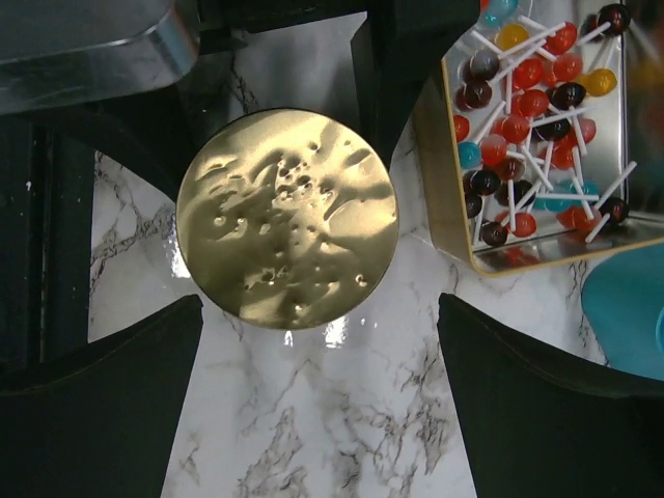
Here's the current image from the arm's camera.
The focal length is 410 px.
- Is the lollipop tray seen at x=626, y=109 left or right of the gripper, and by how much (inches)? Roughly is fine.
- Right 7 inches.
- If we only count the gripper's forward direction, how far is the lollipop tray from the fingertips (inches)? Roughly is fine.
- 5 inches.
- how far away is the round gold lid from the camera in this shot
(in inches) Roughly is fine.
- 6 inches.
